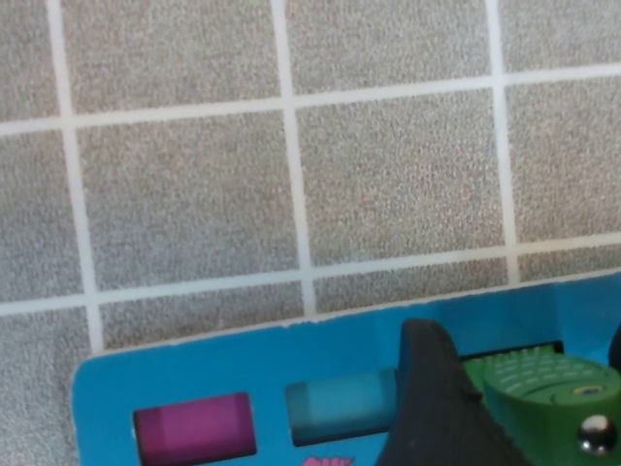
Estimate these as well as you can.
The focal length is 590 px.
**Compute the norm of the vector from the spot at pixel (x=258, y=37) to the spot at pixel (x=378, y=144). Measure in m. Format: JSON**
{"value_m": 0.037}

**From this vantage point, how far off is the spot at pixel (x=247, y=49) (m)? Format: JSON**
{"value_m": 0.135}

**does the spot at pixel (x=119, y=285) sit further than 0.097 m away from the lens
Format: JSON**
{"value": true}

**Give me the range from the camera to the spot at pixel (x=258, y=37). Measure in m. Format: JSON**
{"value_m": 0.136}

